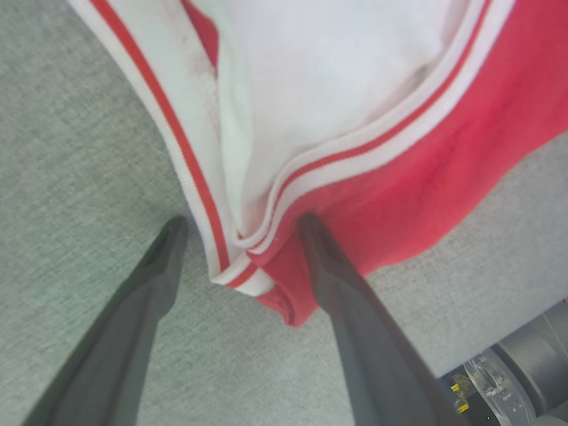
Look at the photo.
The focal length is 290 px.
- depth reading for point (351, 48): 8 cm.
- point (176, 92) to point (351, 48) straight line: 5 cm.
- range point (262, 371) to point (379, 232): 8 cm.
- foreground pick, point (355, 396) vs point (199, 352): Point (355, 396).
